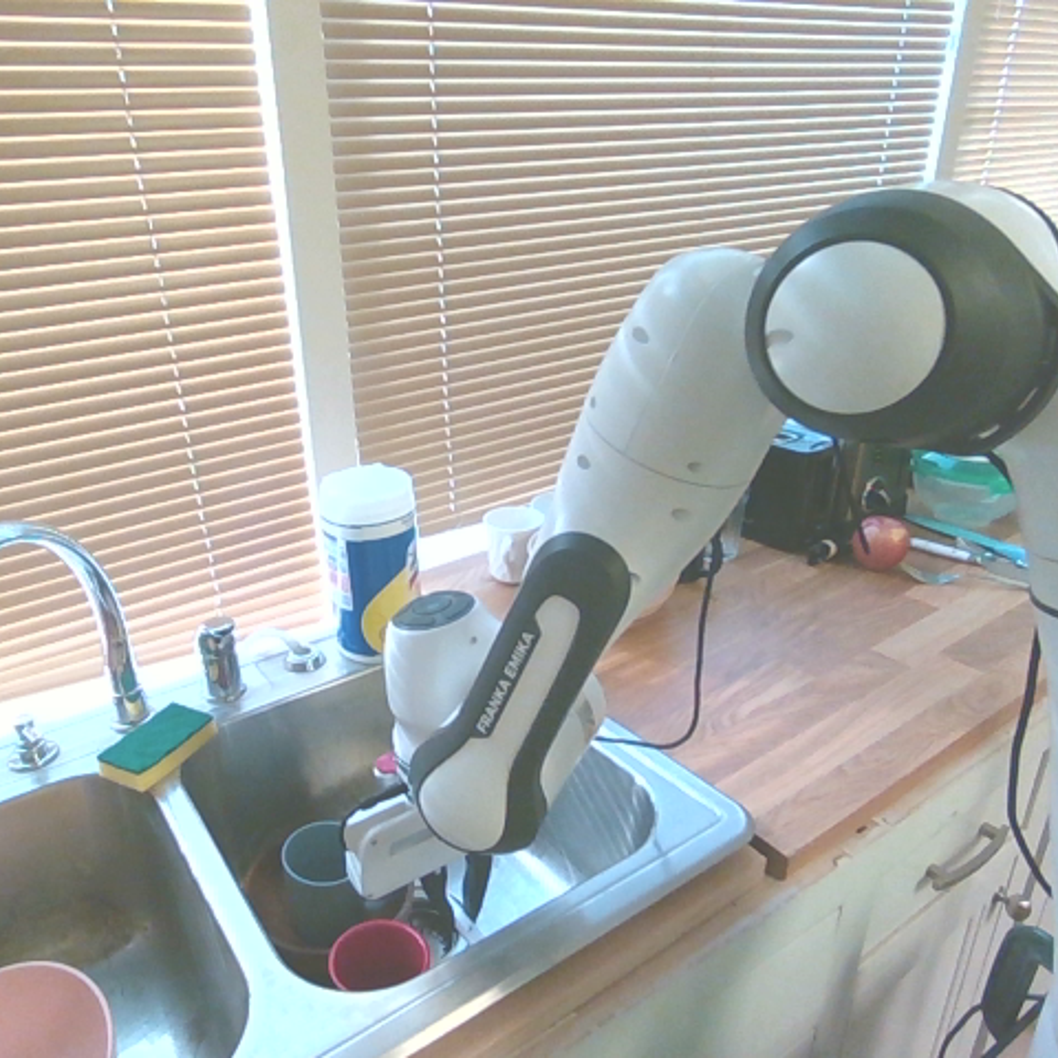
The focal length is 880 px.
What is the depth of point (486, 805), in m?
0.57
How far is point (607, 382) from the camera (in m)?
0.51
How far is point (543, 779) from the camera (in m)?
0.58
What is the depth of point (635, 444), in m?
0.49
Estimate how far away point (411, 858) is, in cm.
75.0
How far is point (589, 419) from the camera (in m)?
0.52
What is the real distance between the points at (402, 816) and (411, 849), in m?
0.04
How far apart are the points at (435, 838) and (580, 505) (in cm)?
37.8
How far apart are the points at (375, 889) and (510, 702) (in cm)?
29.1
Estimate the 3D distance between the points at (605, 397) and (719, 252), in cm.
9.8
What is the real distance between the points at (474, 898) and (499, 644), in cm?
38.6
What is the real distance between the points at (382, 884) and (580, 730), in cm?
24.0
